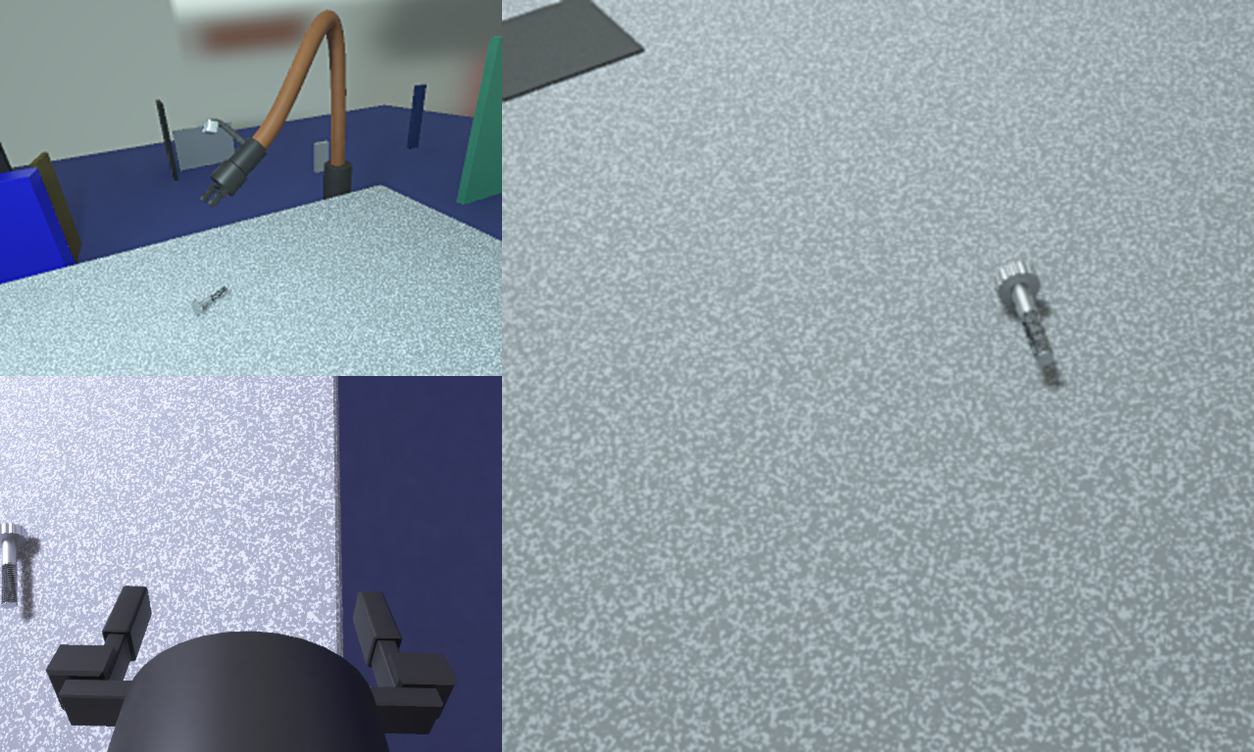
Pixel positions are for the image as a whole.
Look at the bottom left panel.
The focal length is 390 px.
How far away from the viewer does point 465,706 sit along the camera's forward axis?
0.81 m

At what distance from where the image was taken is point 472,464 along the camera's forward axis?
99.1 cm

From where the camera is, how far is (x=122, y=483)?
0.30 metres

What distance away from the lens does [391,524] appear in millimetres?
993

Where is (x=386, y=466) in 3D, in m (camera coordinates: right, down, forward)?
(0.369, -0.265, 1.055)

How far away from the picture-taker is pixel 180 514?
0.893 ft

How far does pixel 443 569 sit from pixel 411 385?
1.873ft

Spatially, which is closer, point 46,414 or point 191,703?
point 191,703

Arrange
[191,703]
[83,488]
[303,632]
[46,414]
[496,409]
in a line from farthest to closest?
1. [496,409]
2. [46,414]
3. [83,488]
4. [303,632]
5. [191,703]

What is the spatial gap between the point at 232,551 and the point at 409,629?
29.95 inches

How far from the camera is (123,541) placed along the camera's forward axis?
0.28 meters

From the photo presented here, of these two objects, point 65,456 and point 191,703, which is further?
point 65,456

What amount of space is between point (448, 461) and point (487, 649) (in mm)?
485

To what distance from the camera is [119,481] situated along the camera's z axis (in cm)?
30.0

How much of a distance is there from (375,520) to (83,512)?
84.6 cm

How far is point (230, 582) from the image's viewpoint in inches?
9.55

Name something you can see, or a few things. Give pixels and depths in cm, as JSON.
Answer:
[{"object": "bolt", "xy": [9, 545], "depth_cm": 28.5}]

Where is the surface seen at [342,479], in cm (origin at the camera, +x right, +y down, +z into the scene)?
(25.5, -23.5, 107.8)
